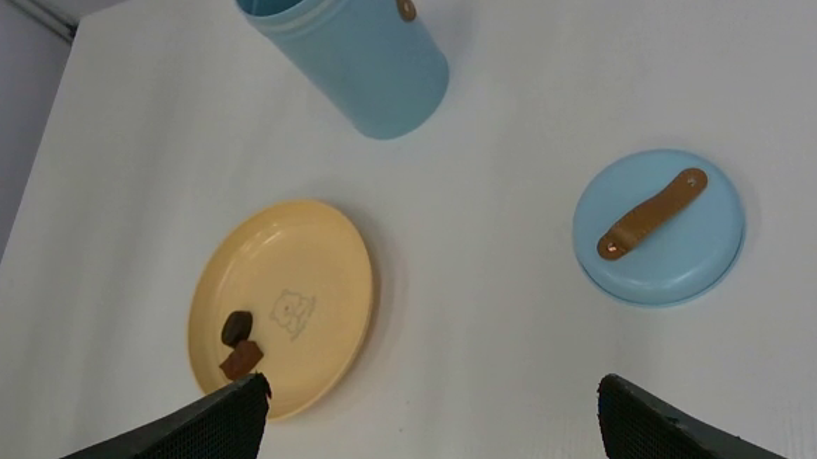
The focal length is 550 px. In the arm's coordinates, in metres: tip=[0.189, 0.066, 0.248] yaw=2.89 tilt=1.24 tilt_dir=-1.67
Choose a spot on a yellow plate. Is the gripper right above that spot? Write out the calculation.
Yellow plate: at (294, 265)
Spot straight below the gripper: (586, 447)
Gap right in the image ≈ -0.247 m
Gap up in the image ≈ 0.169 m
Image right, in the arm's axes = (cos(yaw), sin(yaw)) = (cos(2.89), sin(2.89)) = (-0.969, 0.249)
Image up, in the arm's axes = (-sin(yaw), cos(yaw)) = (-0.249, -0.969)
Move = gap right × image right + gap up × image up = -0.247 × (-0.969, 0.249) + 0.169 × (-0.249, -0.969) = (0.197, -0.225) m
New position = tip + move = (0.189, 0.066) + (0.197, -0.225) = (0.386, -0.159) m
Length of the move = √(0.197² + (-0.225)²) = 0.299 m
Lined up (within 0.02 m)? 0.299 ≥ 0.02, so no
